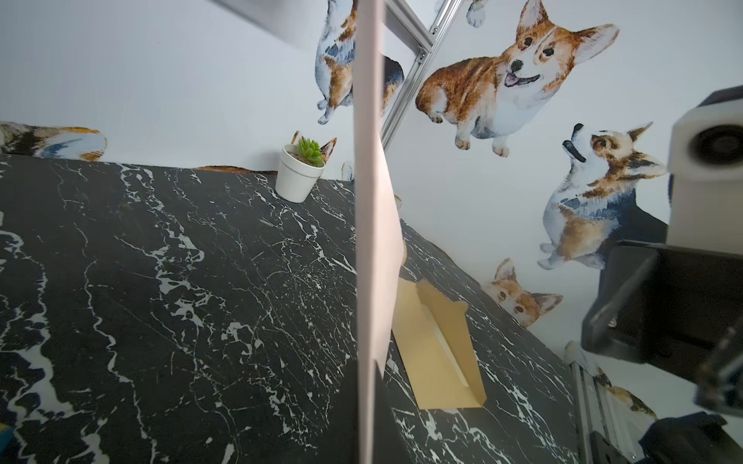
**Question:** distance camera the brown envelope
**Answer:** 44.8 centimetres

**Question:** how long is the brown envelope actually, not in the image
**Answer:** 20.4 centimetres

